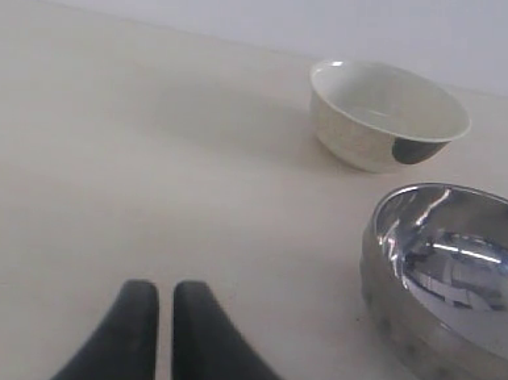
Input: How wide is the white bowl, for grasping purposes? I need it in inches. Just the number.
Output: 4.6
